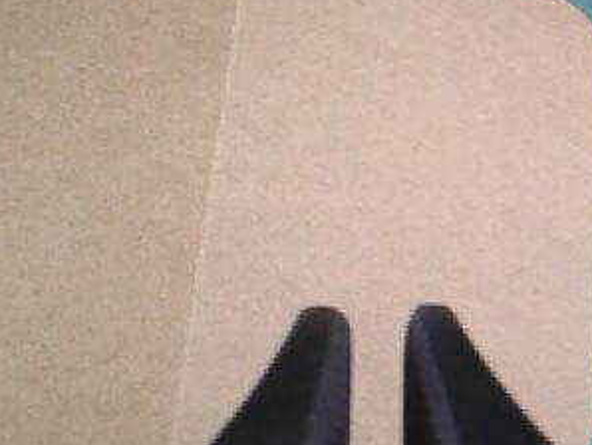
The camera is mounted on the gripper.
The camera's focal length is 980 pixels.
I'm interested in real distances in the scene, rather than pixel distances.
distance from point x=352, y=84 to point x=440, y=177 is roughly 34 millimeters
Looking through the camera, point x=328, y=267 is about 241 millimeters away.
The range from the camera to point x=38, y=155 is 253 millimeters.
